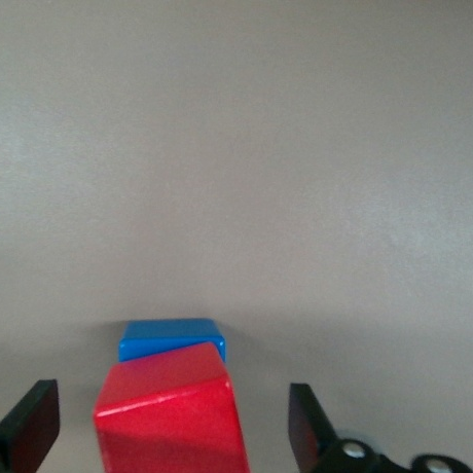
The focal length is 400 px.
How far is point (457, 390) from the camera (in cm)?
25.3
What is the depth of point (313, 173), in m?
0.239
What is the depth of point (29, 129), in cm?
22.2
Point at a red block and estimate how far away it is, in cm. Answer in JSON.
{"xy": [166, 415], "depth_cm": 13.8}
